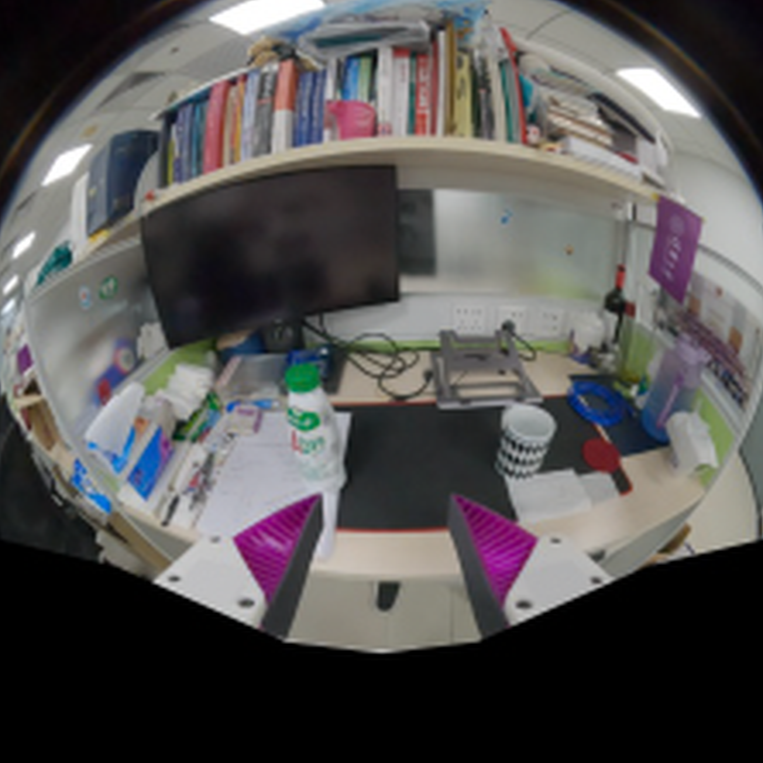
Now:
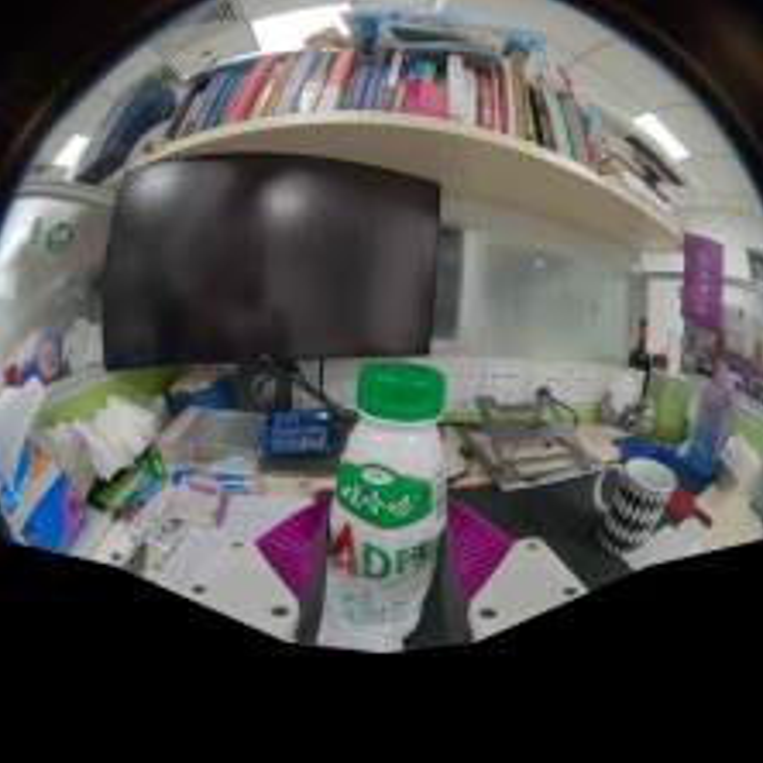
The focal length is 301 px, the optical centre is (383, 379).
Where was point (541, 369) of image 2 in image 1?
[506, 306]
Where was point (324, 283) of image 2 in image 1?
[310, 264]
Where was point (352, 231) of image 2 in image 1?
[325, 222]
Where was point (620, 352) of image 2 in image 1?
[599, 291]
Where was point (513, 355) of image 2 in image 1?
[482, 293]
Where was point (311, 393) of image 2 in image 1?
[316, 333]
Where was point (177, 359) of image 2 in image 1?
[219, 330]
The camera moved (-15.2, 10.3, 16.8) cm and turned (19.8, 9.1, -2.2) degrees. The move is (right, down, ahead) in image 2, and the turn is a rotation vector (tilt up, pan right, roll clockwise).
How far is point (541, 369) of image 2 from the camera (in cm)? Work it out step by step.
Same point in image 1: (506, 306)
Lens distortion: too large to triangulate
Estimated depth ≈ 59.9 cm
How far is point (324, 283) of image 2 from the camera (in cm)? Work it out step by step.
Same point in image 1: (310, 264)
Lens distortion: too large to triangulate
Estimated depth ≈ 43.0 cm
